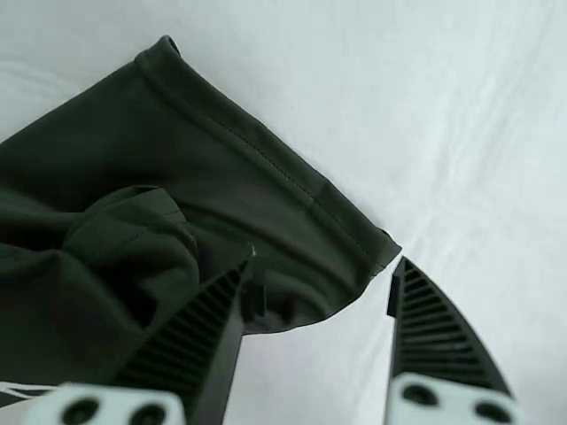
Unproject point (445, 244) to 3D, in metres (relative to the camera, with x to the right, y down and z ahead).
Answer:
(0.082, 0.016, 0.202)

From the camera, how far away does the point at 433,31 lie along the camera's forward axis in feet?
0.578

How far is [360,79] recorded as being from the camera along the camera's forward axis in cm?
18.3

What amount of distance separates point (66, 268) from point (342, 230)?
0.123 meters

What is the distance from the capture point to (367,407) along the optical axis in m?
0.230

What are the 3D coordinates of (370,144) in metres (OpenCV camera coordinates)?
(0.042, -0.032, 0.190)

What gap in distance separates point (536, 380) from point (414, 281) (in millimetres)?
163

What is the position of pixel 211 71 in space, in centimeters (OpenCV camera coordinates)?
(-3.3, -6.5, 18.5)

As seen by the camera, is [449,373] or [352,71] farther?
[352,71]

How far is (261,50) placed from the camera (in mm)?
181

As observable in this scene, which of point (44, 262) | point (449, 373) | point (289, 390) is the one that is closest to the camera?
point (449, 373)

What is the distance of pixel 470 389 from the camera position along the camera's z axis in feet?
0.263

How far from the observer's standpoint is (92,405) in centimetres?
7.2

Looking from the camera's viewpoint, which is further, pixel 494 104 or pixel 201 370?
pixel 494 104

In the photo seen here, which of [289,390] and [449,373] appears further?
[289,390]

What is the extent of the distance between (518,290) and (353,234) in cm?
9.5

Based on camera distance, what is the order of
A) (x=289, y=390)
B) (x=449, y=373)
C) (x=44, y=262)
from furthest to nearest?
1. (x=289, y=390)
2. (x=44, y=262)
3. (x=449, y=373)

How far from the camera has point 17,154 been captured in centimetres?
18.6

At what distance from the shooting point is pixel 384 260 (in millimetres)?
188

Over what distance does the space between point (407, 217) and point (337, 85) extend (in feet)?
0.239

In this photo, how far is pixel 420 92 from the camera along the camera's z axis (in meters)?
0.183

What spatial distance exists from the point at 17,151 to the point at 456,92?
0.669 feet

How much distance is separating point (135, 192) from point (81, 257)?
36mm
